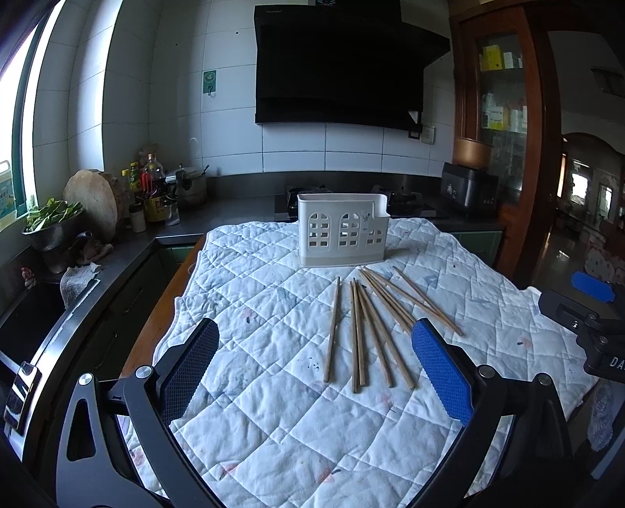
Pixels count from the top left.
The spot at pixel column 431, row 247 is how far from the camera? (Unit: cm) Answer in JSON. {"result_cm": 60.6}
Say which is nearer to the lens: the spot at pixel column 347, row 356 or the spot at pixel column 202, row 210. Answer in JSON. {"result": "spot at pixel column 347, row 356"}
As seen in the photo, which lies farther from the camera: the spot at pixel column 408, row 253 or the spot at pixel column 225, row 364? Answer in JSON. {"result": "spot at pixel column 408, row 253"}
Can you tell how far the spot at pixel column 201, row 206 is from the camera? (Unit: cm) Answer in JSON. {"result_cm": 102.9}
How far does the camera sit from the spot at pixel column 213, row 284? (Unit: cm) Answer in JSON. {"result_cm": 44.4}
